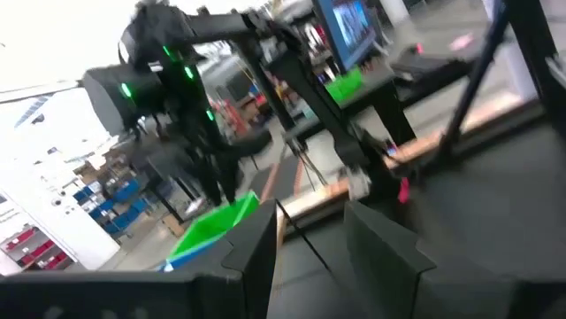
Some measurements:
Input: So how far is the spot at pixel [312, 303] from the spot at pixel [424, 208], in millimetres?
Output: 282 millimetres
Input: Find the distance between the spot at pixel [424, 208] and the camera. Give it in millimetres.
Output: 559 millimetres
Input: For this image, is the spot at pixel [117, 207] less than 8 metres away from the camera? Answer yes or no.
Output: Yes
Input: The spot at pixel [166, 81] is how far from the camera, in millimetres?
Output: 360 millimetres
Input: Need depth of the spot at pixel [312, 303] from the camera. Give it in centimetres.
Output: 52.6 centimetres
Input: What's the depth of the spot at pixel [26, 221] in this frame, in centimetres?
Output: 413.2 centimetres
